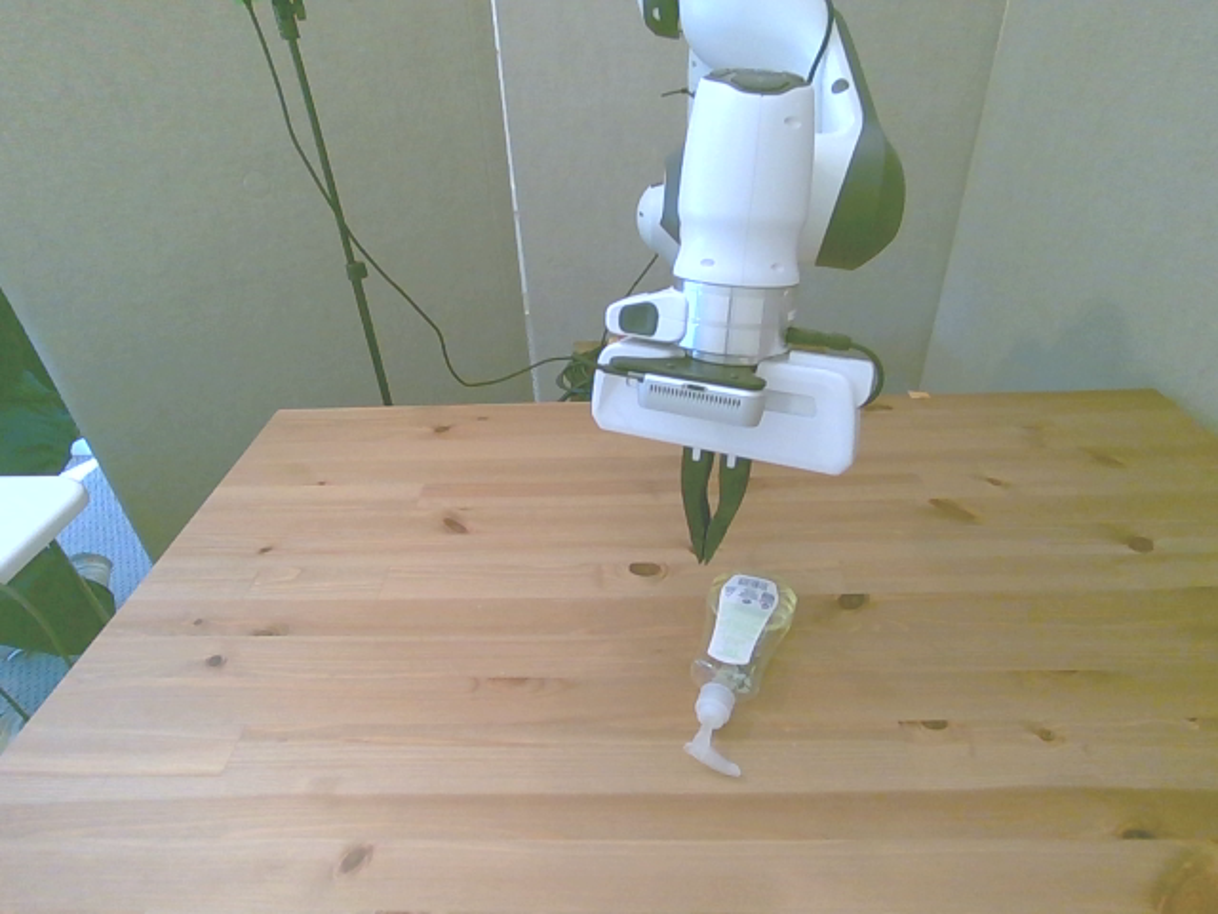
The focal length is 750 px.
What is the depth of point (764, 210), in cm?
46.7
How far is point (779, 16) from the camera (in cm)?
62.3
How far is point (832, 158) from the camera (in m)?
0.539
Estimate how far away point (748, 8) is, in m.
0.628
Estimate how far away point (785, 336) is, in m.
0.510
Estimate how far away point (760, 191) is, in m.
0.462
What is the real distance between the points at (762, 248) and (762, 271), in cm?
1.4
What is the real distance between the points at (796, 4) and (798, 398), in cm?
35.4
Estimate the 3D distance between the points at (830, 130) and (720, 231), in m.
0.198
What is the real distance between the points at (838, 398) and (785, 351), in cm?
5.0
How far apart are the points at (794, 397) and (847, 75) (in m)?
0.286
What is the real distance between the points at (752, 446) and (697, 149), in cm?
20.4
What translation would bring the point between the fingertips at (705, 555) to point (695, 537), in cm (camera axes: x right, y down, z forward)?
-0.9, -1.5, -1.4
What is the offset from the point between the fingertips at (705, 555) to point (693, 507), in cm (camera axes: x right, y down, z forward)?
-1.2, -4.0, -2.1
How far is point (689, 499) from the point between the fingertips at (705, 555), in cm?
5.3
